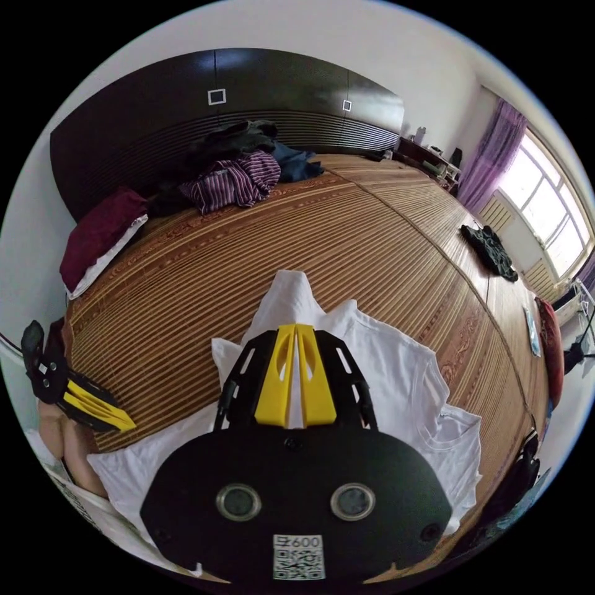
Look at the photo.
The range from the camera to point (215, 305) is 32.7 centimetres.
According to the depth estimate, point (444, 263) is 46.6 centimetres from the camera.
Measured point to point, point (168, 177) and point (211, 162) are 27.3 centimetres apart.
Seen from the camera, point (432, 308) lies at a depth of 37.6 centimetres.
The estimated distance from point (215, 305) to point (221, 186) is 36.5 centimetres.
